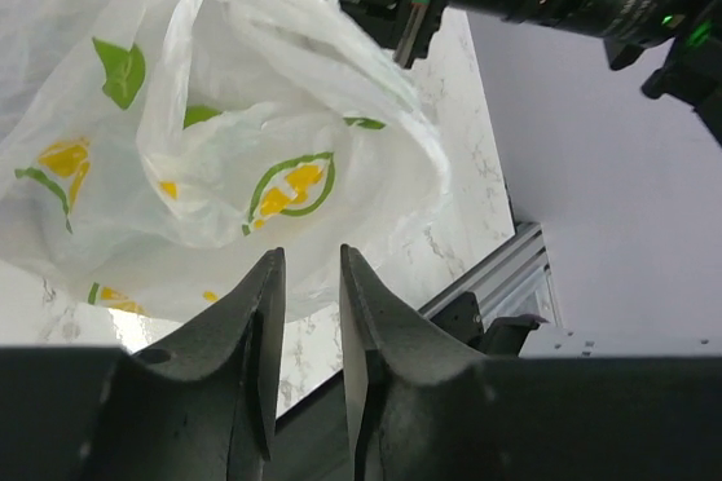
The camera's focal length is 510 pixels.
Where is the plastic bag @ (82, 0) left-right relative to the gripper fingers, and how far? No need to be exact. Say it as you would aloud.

eighty-four millimetres left

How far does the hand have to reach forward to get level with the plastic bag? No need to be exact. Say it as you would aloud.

ninety-three millimetres

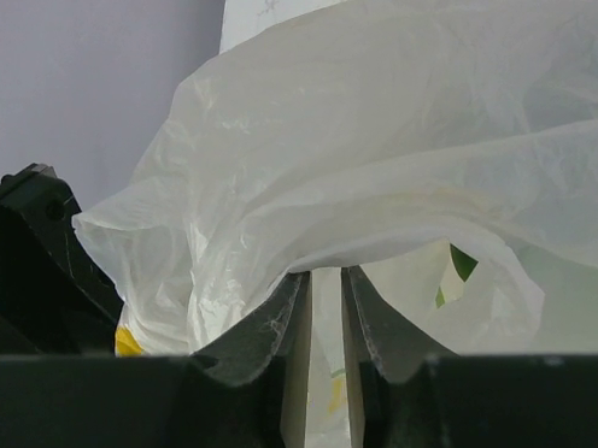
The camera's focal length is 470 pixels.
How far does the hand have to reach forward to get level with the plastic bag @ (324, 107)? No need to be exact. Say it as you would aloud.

seventy-two millimetres

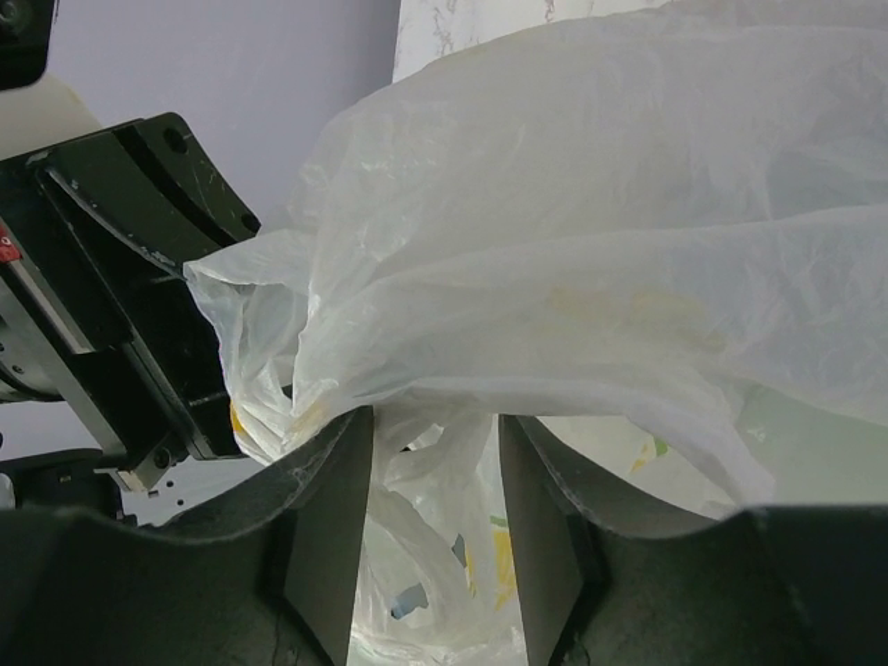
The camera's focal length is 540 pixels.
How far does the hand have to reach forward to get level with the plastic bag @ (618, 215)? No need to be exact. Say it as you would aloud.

forty-one millimetres

